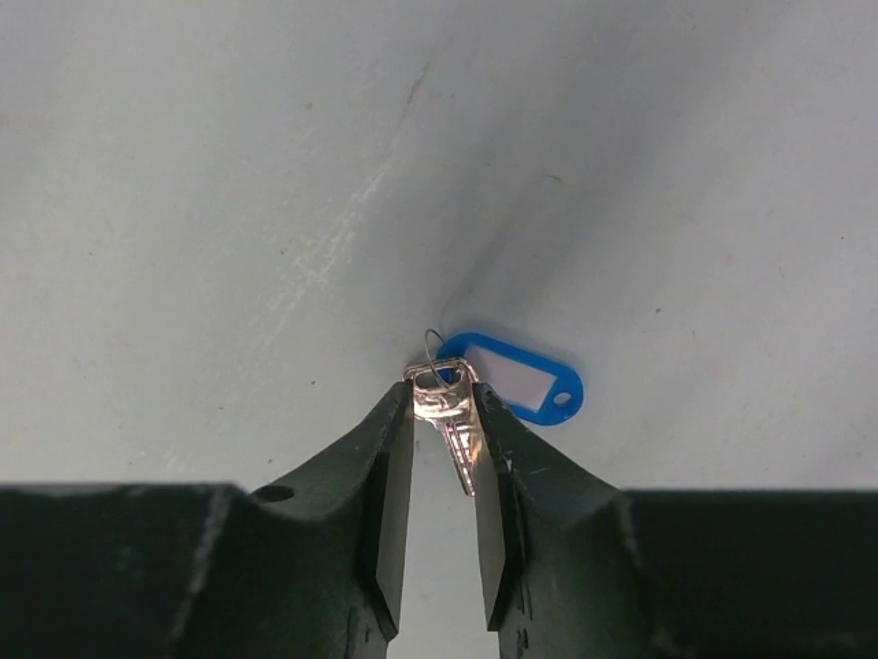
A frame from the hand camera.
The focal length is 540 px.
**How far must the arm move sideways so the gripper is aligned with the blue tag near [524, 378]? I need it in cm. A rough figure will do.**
right: 3

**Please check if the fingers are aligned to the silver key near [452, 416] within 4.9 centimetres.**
yes

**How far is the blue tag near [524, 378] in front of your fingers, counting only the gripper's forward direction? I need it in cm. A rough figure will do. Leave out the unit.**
2

